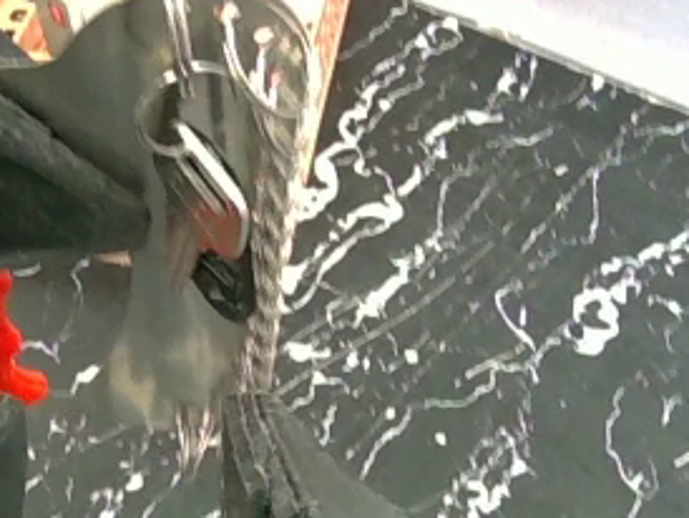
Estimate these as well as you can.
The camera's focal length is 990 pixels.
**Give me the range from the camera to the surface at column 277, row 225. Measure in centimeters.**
18.0 centimeters

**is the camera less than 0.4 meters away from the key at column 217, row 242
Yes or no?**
yes

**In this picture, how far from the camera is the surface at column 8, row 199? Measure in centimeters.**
17.2 centimeters

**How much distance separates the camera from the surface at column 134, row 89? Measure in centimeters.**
16.7 centimeters

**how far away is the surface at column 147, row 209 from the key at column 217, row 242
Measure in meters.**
0.017 meters

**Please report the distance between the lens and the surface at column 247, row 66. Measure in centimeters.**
16.7 centimeters

